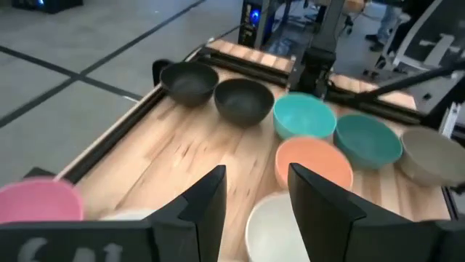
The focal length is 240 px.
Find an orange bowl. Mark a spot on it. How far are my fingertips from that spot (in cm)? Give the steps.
Where the fingertips would meet: pixel (256, 174), depth ≈ 11.0 cm
Orange bowl: pixel (306, 150), depth ≈ 51.0 cm
Forward = object depth − fingertip depth = 51.0 − 11.0 = 40.0 cm
Right of the fingertips ≈ 14.5 cm
Down from the fingertips ≈ 1.7 cm
Total distance = √(forward² + right² + down²) = √(40.0² + 14.5² + 1.7²) = 42.6 cm
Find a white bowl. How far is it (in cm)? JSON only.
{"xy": [273, 239], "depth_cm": 41.0}
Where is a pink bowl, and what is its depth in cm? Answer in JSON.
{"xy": [38, 199], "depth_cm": 36.0}
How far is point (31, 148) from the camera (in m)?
1.476
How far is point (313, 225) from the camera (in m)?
0.080
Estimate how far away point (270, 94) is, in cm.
59.9
